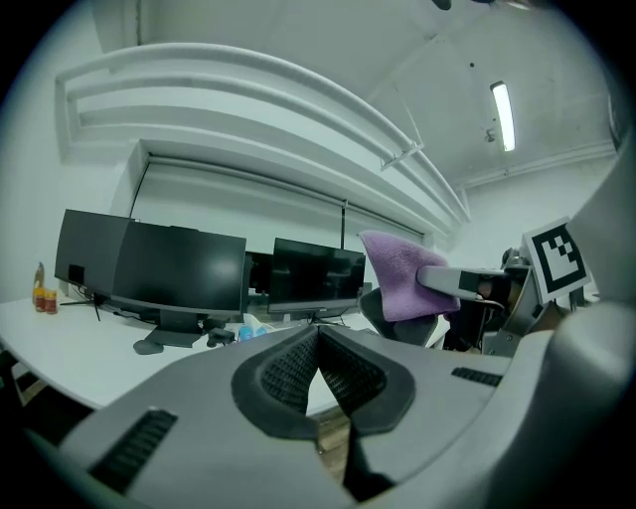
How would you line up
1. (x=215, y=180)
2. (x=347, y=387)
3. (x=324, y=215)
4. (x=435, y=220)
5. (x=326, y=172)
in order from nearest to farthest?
(x=347, y=387) → (x=215, y=180) → (x=326, y=172) → (x=324, y=215) → (x=435, y=220)

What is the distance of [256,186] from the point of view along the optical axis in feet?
3.67

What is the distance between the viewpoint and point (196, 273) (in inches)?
19.93

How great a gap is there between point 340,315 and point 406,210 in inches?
64.07

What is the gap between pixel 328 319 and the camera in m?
0.99

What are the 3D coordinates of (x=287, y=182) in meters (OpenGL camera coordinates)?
(-0.250, 0.599, -1.205)

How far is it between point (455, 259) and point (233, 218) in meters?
3.94

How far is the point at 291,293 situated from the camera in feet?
2.46

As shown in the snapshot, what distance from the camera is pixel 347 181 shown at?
4.262 ft

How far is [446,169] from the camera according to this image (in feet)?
5.93

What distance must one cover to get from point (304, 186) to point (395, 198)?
1148 millimetres

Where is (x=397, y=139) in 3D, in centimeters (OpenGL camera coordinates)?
(59.3, 83.9, -88.6)

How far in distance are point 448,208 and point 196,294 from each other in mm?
2893

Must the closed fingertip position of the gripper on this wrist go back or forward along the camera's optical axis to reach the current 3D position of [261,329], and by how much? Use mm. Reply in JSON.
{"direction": "forward", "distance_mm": 427}

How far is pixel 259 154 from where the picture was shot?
92.4cm

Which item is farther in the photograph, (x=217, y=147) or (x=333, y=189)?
(x=333, y=189)

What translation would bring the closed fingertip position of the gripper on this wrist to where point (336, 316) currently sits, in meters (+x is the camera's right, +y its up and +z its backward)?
(0.135, -0.422, -0.949)

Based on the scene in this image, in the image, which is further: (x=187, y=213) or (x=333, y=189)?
(x=333, y=189)

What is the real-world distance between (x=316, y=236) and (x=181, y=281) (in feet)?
3.46

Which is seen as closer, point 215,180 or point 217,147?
point 217,147

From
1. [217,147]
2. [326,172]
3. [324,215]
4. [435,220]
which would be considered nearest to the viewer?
[217,147]

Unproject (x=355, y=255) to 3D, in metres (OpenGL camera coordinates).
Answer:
(0.256, -0.023, -0.989)

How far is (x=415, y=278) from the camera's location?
0.589ft

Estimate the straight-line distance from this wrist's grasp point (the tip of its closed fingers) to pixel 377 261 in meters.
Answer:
0.14

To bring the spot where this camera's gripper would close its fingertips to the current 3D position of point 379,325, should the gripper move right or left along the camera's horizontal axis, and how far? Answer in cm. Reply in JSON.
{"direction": "right", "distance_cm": 8.7}

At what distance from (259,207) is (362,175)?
3.306 ft

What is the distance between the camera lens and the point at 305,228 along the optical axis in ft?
4.25
